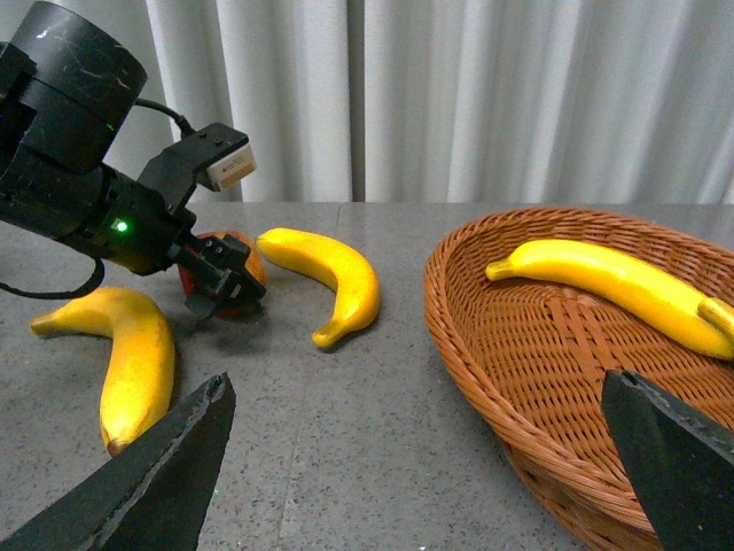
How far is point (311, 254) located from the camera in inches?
17.02

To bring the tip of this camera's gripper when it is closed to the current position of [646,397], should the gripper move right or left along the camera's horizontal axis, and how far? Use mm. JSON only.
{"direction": "right", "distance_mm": 45}

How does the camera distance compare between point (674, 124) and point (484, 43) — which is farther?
point (674, 124)

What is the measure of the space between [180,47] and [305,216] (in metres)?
0.260

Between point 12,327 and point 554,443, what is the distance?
1.402 feet

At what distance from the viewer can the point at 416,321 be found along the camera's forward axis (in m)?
0.390

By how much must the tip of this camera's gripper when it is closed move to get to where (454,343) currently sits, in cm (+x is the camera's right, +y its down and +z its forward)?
(4.1, 1.3, 15.7)

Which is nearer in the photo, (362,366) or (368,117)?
(362,366)

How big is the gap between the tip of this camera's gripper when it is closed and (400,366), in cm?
24.4

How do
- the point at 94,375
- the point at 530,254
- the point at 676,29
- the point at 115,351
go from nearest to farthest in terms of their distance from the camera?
1. the point at 115,351
2. the point at 94,375
3. the point at 530,254
4. the point at 676,29

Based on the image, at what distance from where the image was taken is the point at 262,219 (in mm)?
590

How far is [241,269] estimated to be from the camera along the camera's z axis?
0.337 metres

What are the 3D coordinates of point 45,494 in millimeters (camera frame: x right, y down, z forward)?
(-179, 118, 251)

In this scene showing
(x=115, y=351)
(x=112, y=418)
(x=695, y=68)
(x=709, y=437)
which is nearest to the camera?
(x=709, y=437)

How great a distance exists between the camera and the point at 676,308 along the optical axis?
335 millimetres

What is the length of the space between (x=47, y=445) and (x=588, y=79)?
69.5 centimetres

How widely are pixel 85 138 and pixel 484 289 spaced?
0.310 meters

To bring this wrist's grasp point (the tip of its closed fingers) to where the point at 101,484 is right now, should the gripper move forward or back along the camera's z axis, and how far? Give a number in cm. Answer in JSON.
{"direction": "back", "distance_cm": 3.4}

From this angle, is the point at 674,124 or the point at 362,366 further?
the point at 674,124

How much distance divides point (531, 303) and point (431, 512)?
0.690ft

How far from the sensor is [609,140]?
25.41 inches

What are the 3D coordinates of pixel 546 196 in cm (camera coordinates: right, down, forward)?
(26.3, -12.4, 66.9)

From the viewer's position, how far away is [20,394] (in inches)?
12.44

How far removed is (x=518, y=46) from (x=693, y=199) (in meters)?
0.352

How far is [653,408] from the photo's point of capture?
8.3 centimetres

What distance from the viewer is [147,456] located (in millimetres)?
72

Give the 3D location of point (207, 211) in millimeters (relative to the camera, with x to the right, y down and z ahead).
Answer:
(-216, -93, 613)
